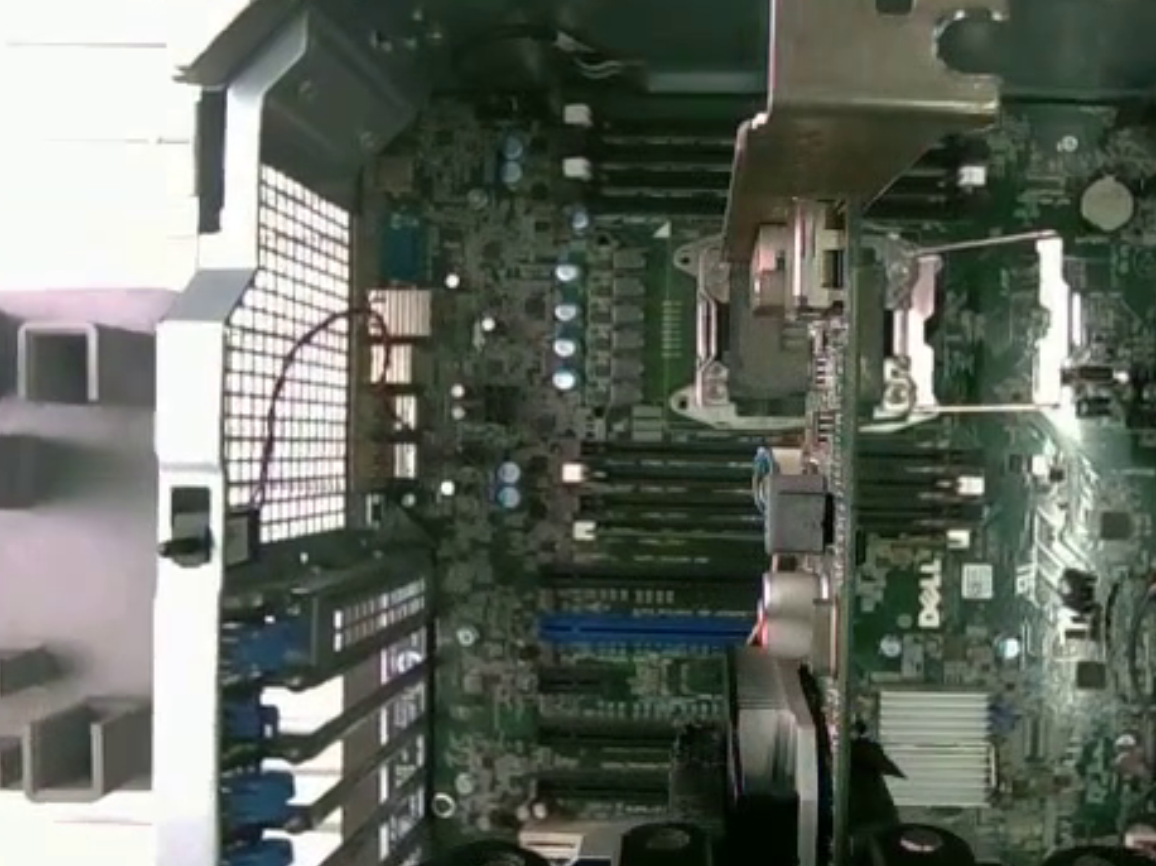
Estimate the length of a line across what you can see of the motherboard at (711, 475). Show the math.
Actual span ~ 29.8 cm
Edges: (369, 465), (1153, 490)
Apparent span = sqrt((1153 - 369)**2 + (490 - 465)**2) = 784 px
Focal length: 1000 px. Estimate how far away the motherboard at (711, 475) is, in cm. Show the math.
Depth = focal length * actual span / apparent span = 1000 * 29.8 / 784 = 38.0 cm
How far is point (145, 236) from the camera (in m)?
0.409
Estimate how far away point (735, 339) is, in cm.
38.2
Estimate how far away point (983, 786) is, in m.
0.379
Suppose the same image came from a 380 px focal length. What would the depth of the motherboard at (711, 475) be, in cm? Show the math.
Depth = focal length * actual span / apparent span = 380 * 29.8 / 784 = 14.4 cm
